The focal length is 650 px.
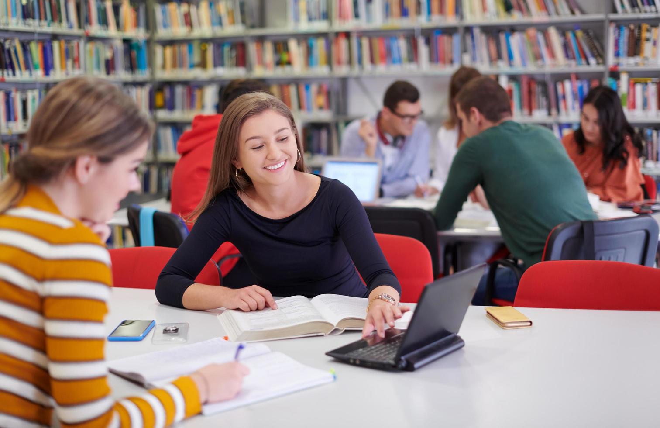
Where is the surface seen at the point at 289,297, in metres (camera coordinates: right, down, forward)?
(-0.11, 0.22, 1.74)

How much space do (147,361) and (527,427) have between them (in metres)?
0.72

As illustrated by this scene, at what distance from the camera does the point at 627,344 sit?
54.9 inches

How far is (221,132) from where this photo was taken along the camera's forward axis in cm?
187

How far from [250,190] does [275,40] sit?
14.1 ft

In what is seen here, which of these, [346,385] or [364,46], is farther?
[364,46]

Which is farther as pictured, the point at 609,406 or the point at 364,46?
the point at 364,46

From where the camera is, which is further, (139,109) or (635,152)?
(635,152)

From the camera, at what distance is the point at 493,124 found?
2.88 meters

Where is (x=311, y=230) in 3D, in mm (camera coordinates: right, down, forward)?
(-52, 47, 1871)

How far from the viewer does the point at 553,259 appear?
2434mm

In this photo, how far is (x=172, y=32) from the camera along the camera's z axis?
6.05m

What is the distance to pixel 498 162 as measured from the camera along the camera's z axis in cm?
273

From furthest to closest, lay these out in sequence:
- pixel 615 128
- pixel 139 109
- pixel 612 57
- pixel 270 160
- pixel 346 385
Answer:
pixel 612 57 > pixel 615 128 > pixel 270 160 > pixel 346 385 > pixel 139 109

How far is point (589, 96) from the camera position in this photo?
11.9 feet

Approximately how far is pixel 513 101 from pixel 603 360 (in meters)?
4.16

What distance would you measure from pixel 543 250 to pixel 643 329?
3.97 ft

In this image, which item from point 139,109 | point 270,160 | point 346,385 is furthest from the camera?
point 270,160

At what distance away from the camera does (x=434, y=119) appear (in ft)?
18.7

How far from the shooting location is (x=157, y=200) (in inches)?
160

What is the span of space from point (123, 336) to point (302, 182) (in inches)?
28.2

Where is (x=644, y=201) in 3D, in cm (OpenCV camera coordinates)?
(164, -6, 338)

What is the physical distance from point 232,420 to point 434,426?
0.33 metres
